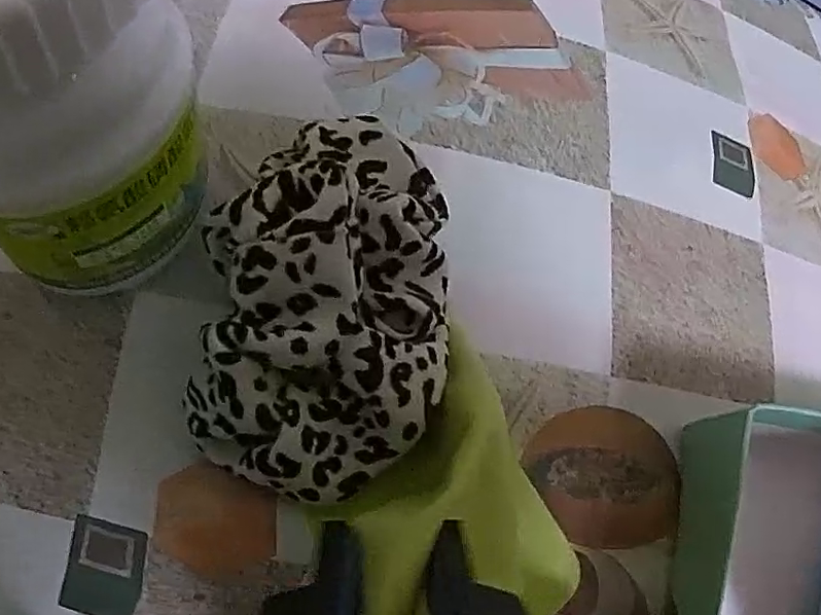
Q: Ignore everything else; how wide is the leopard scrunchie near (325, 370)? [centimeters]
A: Approximately 4.7 centimeters.
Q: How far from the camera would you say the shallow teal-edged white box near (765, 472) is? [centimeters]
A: About 17.0 centimeters.
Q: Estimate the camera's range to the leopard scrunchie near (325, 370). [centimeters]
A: Somewhere near 12.7 centimeters.
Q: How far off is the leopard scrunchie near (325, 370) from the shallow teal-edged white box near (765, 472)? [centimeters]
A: Approximately 14.1 centimeters.
